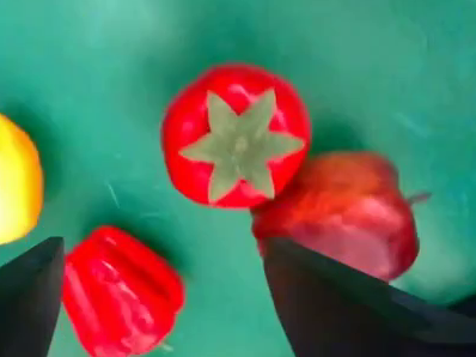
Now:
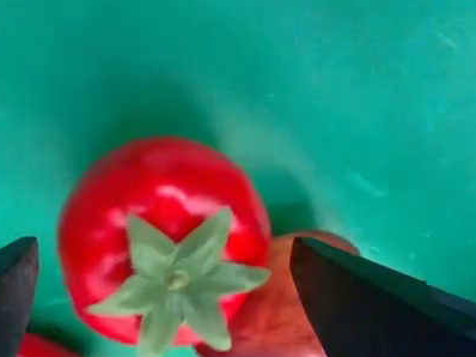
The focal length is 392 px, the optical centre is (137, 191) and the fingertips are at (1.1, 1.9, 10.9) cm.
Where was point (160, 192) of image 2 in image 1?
[231, 87]
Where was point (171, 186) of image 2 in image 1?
[238, 85]
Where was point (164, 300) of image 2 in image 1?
[230, 156]
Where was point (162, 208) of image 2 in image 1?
[231, 97]
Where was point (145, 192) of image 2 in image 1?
[220, 87]
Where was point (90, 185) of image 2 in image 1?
[186, 93]
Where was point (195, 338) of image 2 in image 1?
[251, 193]
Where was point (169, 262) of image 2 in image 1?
[234, 129]
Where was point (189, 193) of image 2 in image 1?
[250, 90]
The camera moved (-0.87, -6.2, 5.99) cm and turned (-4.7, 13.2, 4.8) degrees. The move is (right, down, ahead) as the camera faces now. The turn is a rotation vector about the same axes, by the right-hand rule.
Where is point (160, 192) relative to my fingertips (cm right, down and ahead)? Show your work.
Match in image 1: (231, 87)
Lens distortion: small
With the camera's turn undone = (231, 87) rotated by (4.7, -13.2, -4.8) degrees = (130, 51)
Disparity in y = 51 - 192 = -141 px
Pixels from centre = 51 - 191 = -140 px
Depth = (focal length * move down - pixels from centre * move ahead) / disparity = (392 * (-6.2) - (-140) * 5.99) / (-141) = (-2430.4 - (-838.6)) / (-141) = -1591.8 / (-141) = 11.3 cm
Right of the camera = (x - centre x) * depth / focal length = (160 - 137) * 11.3 / 392 = 0.7 cm
Down from the camera = (y - centre y) * depth / focal length = (192 - 191) * 11.3 / 392 = 0.0 cm
From the fingertips = (right, down, depth) - fingertips = (0.7, 0.0, 11.3) - (1.1, 1.9, 10.9) = (-0.4, -1.9, 0.4) cm
Between the fingers? maybe
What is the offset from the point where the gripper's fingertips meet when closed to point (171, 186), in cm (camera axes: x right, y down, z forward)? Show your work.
Match in image 1: (238, 85)
Lens distortion: small
With the camera's turn undone = (238, 85) rotated by (4.7, -13.2, -4.8) degrees = (137, 49)
Disparity in y = 49 - 186 = -137 px
Pixels from centre = 49 - 191 = -142 px
Depth = (focal length * move down - pixels from centre * move ahead) / disparity = (392 * (-6.2) - (-142) * 5.99) / (-137) = (-2430.4 - (-850.58)) / (-137) = -1579.82 / (-137) = 11.5 cm
Right of the camera = (x - centre x) * depth / focal length = (171 - 137) * 11.5 / 392 = 1.0 cm
Down from the camera = (y - centre y) * depth / focal length = (186 - 191) * 11.5 / 392 = -0.1 cm
From the fingertips = (right, down, depth) - fingertips = (1.0, -0.1, 11.5) - (1.1, 1.9, 10.9) = (-0.1, -2.0, 0.6) cm
Between the fingers? maybe
